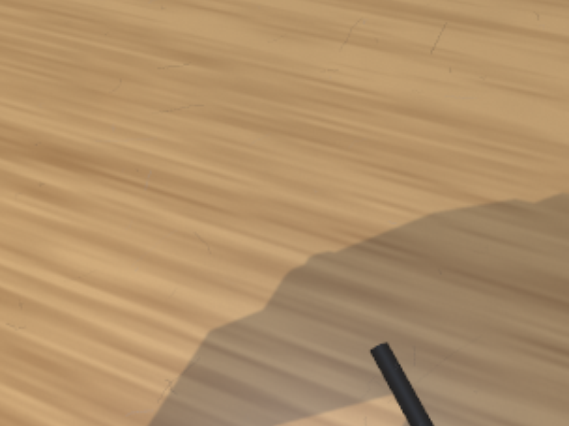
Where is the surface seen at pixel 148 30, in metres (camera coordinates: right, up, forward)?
(-0.053, 0.070, 0.265)

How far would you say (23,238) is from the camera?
9.07 inches

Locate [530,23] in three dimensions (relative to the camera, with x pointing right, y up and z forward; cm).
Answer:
(8.4, 6.6, 25.1)

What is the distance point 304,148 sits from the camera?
0.777 ft

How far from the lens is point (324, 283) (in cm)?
21.6

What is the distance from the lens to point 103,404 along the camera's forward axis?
205mm

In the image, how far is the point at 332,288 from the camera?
8.47 inches

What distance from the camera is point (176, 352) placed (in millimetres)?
210

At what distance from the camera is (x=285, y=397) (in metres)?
0.202

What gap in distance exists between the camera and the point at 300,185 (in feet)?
0.757

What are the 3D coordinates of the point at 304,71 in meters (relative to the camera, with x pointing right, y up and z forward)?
(0.007, 0.050, 0.250)

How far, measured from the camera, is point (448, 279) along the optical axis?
21.4cm
